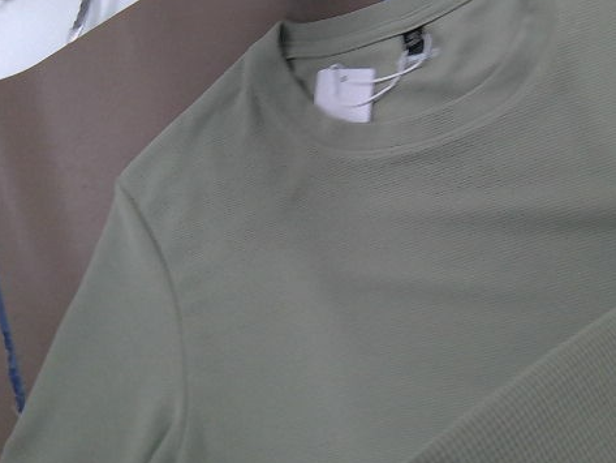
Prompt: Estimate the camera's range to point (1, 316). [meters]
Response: The camera is 0.523 meters from point (1, 316).

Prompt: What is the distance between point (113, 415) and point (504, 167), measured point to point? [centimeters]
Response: 33.6 centimeters

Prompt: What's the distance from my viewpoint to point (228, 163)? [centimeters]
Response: I'd say 42.8 centimeters.

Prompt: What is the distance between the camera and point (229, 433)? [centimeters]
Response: 41.5 centimeters, roughly.

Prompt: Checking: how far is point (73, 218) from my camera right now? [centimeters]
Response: Looks like 49.2 centimeters.

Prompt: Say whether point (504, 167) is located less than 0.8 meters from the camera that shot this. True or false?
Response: true

